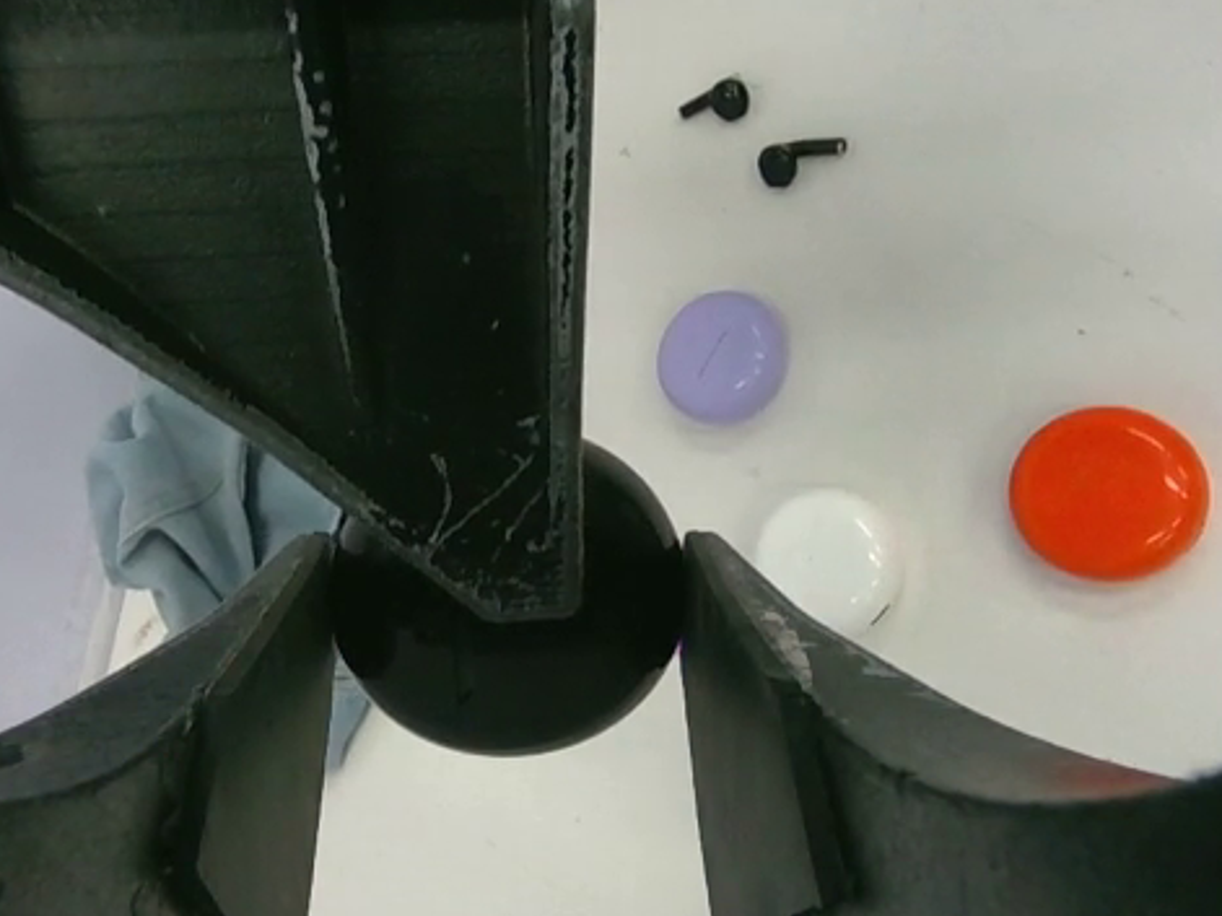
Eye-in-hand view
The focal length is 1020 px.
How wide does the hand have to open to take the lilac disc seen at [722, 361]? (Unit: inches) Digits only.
1.8
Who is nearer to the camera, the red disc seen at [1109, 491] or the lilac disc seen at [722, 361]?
red disc
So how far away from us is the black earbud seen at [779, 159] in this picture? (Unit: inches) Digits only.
14.8
